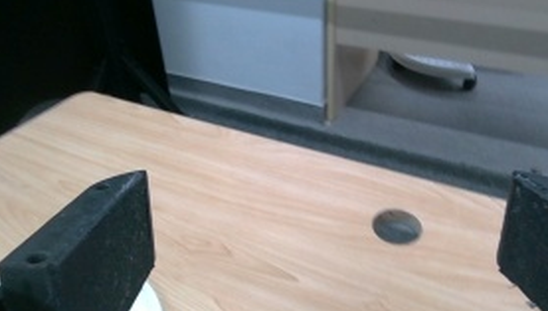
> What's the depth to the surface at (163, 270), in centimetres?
The depth is 40.9 cm.
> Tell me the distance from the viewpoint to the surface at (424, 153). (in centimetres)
Roughly 147.4 cm.
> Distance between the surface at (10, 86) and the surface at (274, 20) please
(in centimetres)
Somewhere around 93.2 cm.
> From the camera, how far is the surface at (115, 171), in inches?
I'd estimate 21.2 in.
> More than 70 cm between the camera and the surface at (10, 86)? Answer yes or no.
Yes
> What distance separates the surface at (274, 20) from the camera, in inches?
Estimated at 59.5 in.
